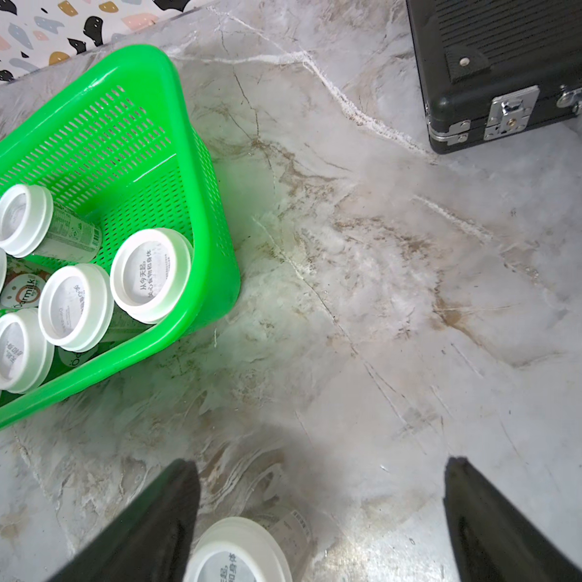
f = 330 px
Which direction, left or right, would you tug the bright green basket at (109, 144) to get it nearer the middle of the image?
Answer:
Right.
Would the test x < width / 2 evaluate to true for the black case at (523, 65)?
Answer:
No.
